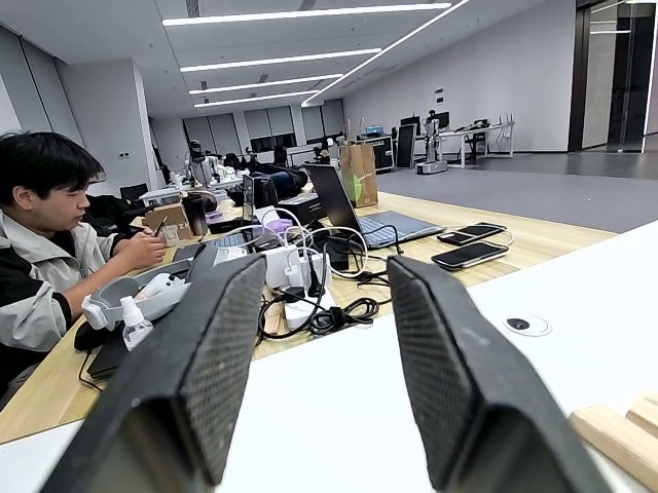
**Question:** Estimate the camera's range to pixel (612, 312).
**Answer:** 44.9 cm

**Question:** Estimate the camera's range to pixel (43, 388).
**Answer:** 49.2 cm

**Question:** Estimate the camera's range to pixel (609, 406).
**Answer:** 29.1 cm

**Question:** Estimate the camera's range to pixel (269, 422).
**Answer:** 35.8 cm

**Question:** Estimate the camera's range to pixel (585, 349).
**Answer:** 39.2 cm

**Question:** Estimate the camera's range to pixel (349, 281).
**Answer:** 70.1 cm

